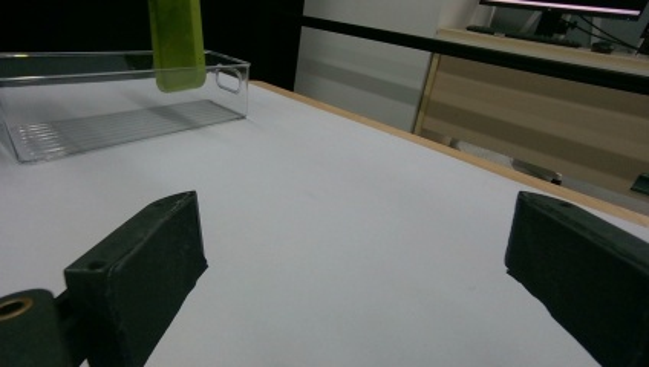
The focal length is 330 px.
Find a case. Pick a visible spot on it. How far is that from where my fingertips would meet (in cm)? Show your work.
Where the fingertips would meet: pixel (350, 202), depth ≈ 11.2 cm
Case: pixel (178, 45), depth ≈ 39.5 cm
Forward = object depth - fingertip depth = 39.5 - 11.2 = 28.3 cm
Right of the fingertips ≈ -18.2 cm
Down from the fingertips ≈ -17.2 cm
Total distance = √(forward² + right² + down²) = √(28.3² + (-18.2)² + (-17.2)²) = 37.8 cm
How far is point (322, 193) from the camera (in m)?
0.310
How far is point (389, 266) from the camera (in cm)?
23.4
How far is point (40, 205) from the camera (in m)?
0.243
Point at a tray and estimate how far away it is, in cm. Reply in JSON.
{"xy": [115, 123], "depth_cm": 34.8}
